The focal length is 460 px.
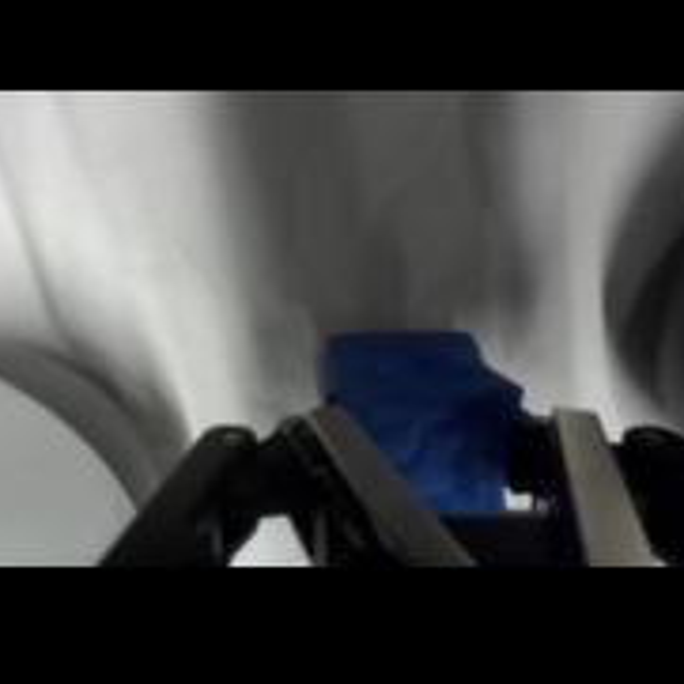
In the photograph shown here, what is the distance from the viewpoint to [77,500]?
0.684 feet

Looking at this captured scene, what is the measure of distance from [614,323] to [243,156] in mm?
165

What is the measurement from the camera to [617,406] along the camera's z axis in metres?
0.21

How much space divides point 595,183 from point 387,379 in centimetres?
12.0

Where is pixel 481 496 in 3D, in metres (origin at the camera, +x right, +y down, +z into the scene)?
(0.039, 0.044, 0.131)

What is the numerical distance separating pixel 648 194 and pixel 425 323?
98 millimetres

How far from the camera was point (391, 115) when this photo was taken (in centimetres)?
17.2

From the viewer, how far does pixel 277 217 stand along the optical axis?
0.18 meters

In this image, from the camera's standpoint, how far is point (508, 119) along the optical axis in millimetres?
173

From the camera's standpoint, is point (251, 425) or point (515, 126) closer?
point (515, 126)

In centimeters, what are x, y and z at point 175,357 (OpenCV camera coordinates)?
(-7.2, 0.7, 19.4)

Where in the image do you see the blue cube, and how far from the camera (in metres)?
[413,402], 0.125 metres

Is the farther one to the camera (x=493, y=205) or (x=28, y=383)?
(x=493, y=205)

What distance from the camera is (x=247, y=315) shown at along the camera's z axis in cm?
19.0

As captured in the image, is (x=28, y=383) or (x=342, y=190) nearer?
(x=28, y=383)

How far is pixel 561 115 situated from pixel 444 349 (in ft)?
0.33

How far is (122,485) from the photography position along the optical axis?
0.14m

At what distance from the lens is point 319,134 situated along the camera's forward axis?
0.565 ft
